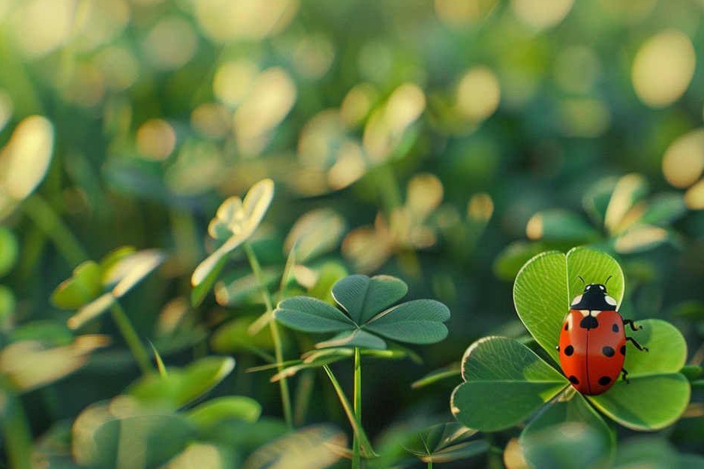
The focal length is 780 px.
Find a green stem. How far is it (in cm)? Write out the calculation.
Position in the image: (273, 334)
Opposite edges: (247, 241), (293, 427)
Apparent span = sqrt((293 - 247)^2 + (427 - 241)^2) = 192 px
Physical span: about 1.5 cm
Depth = focal length * physical span / apparent span = 780 * 1.5 / 192 = 6.1 cm
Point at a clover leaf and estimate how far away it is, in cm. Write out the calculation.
Position in the image: (538, 380)
Opposite edges: (464, 356), (685, 354)
Apparent span = sqrt((685 - 464)^2 + (356 - 354)^2) = 221 px
Physical span: about 1.6 cm
Depth = focal length * physical span / apparent span = 780 * 1.6 / 221 = 5.6 cm
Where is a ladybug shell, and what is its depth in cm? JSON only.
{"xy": [591, 349], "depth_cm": 5.3}
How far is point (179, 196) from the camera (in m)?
0.086
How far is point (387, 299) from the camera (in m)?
0.059
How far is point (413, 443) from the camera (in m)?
0.056
